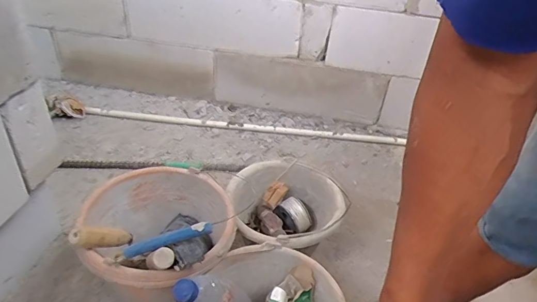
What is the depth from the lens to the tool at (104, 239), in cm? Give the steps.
Opposite edges: (67, 237), (132, 237)
Actual size across the line of sight ≈ 10.9 cm
Size in the image = 132 - 67 = 65 px
Focal length ≈ 400 px
Depth = focal length × actual size / size in the image = 400 × 10.9 / 65 = 67.1 cm
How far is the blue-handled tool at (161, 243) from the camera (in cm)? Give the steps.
Opposite edges: (121, 254), (212, 225)
Actual size across the line of sight ≈ 14.9 cm
Size in the image = √((212 - 121)² + (254 - 225)²) = 96 px
Depth = focal length × actual size / size in the image = 400 × 14.9 / 96 = 62.1 cm
